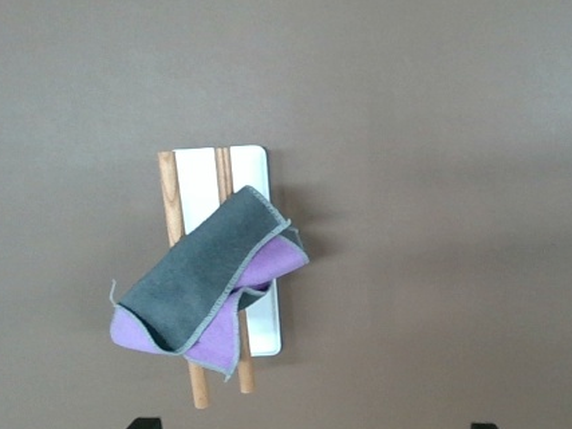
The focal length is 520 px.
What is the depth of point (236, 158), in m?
0.561
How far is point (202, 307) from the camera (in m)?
0.444
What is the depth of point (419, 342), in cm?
61.8
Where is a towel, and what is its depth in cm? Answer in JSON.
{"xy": [180, 310], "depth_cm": 44.7}
